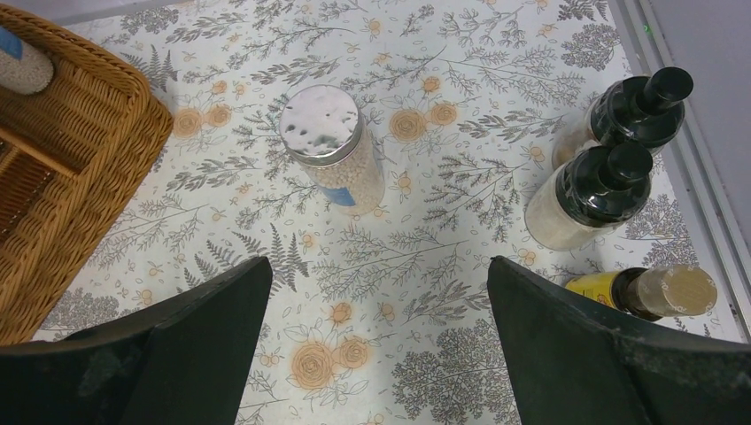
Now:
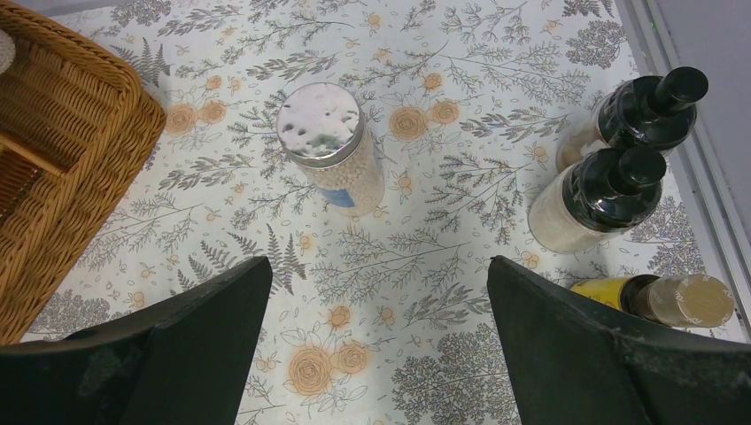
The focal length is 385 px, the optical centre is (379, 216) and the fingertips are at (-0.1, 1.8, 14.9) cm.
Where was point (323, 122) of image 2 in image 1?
[324, 122]
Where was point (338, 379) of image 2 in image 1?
[340, 374]
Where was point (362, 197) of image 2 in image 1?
[363, 195]
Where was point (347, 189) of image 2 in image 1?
[348, 188]
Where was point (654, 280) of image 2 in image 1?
[642, 272]
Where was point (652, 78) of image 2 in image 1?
[641, 78]
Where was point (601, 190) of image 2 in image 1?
[592, 186]
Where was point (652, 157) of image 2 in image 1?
[639, 153]
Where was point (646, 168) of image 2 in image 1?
[634, 164]
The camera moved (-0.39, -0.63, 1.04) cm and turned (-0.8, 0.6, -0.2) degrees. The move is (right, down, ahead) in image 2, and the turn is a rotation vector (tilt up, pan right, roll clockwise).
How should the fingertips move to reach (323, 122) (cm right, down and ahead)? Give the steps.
Match in image 1: (324, 122)
Lens distortion: small
With the camera's turn undone = (324, 122) rotated by (0.8, -0.6, 0.2) degrees = (320, 116)
Shift in y = 116 − 122 = -6 px, too small to triangulate
Depth by eye ≈ 24.9 cm
Right of the camera = (x − centre x) × depth / focal length = (323 − 379) × 24.9 / 385 = -3.6 cm
Down from the camera = (y − centre y) × depth / focal length = (122 − 216) × 24.9 / 385 = -6.1 cm
From the fingertips = (right, down, depth) − fingertips = (-3.6, -6.1, 24.9) − (-0.1, 1.8, 14.9) = (-3.5, -7.9, 10.0) cm
Between the fingers? no
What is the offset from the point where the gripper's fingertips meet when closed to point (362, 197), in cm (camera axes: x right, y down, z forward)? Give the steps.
Match in image 1: (363, 195)
Lens distortion: small
With the camera's turn undone = (363, 195) rotated by (0.8, -0.6, 0.2) degrees = (359, 190)
Shift in y = 190 − 197 = -7 px, too small to triangulate
Depth by eye ≈ 33.5 cm
Right of the camera = (x − centre x) × depth / focal length = (362 − 379) × 33.5 / 385 = -1.5 cm
Down from the camera = (y − centre y) × depth / focal length = (197 − 216) × 33.5 / 385 = -1.7 cm
From the fingertips = (right, down, depth) − fingertips = (-1.5, -1.7, 33.5) − (-0.1, 1.8, 14.9) = (-1.4, -3.5, 18.6) cm
Between the fingers? no
